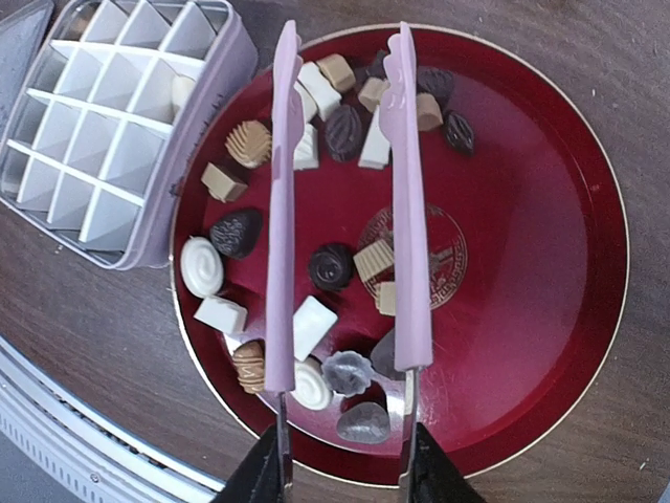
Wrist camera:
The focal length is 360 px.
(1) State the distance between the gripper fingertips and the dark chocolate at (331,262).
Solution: 12.2 centimetres in a straight line.
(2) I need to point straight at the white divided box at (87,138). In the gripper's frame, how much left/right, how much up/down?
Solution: Go 18.1 centimetres left and 7.8 centimetres up.
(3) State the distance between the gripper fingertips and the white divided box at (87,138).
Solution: 24.8 centimetres in a straight line.
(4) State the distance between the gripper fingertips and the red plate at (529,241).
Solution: 18.4 centimetres in a straight line.
